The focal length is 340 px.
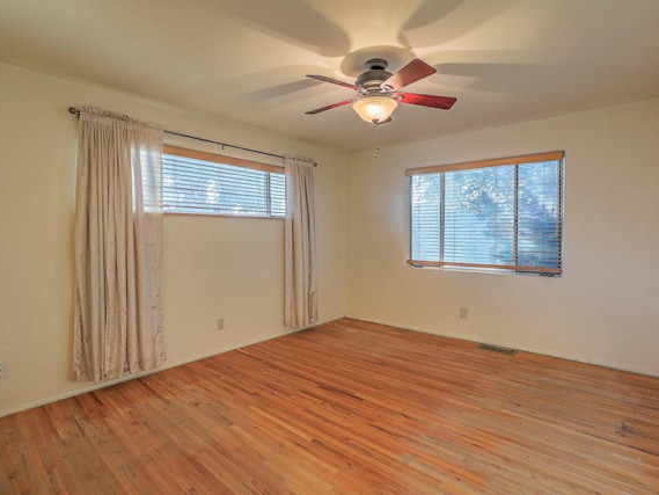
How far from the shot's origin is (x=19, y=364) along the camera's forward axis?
2495 mm

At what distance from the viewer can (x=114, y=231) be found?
2786 mm

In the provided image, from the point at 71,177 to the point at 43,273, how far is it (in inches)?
29.3

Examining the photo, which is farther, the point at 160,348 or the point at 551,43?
the point at 160,348

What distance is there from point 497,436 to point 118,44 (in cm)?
336

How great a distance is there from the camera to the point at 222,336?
3706 mm

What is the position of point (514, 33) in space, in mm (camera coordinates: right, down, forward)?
(1072, -1236, 1966)

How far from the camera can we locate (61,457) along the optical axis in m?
1.99

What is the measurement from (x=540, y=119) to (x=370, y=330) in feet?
10.0

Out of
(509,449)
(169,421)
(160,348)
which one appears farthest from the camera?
(160,348)

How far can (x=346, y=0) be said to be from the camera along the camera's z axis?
1.71m

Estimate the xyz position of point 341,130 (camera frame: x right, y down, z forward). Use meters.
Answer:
(0.13, -1.31, 3.86)

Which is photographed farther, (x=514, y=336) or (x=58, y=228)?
(x=514, y=336)

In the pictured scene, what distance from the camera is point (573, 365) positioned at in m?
3.23

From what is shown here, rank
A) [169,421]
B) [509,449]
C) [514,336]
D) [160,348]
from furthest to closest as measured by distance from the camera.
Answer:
[514,336]
[160,348]
[169,421]
[509,449]

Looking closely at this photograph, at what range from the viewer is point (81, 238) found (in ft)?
8.70

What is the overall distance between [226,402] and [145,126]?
239 centimetres

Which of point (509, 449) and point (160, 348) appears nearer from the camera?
point (509, 449)

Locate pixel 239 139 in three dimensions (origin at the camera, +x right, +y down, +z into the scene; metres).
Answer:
(-0.98, -1.18, 3.77)

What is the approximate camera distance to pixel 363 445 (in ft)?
6.74

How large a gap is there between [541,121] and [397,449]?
3382 millimetres

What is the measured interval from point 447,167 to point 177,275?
3.24 m

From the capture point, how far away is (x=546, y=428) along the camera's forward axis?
2.20 m
